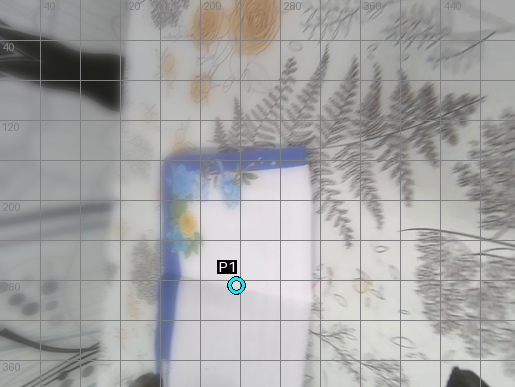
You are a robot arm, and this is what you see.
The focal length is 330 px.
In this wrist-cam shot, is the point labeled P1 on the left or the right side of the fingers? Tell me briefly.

Left.

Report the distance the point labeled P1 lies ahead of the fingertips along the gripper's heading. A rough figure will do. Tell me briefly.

11 centimeters forward.

